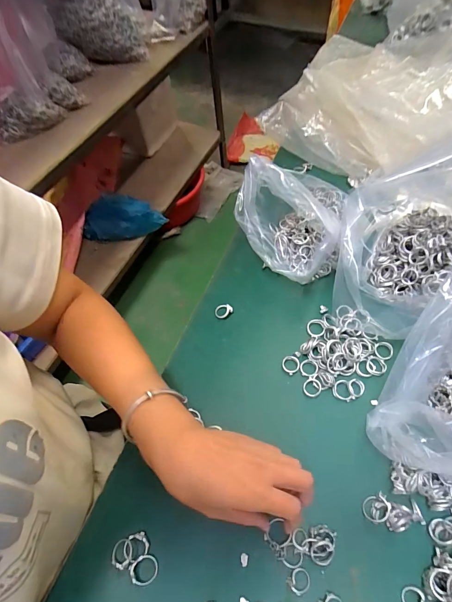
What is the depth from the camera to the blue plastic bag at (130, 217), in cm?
112.3
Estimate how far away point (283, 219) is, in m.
0.359
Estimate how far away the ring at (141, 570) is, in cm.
27.0
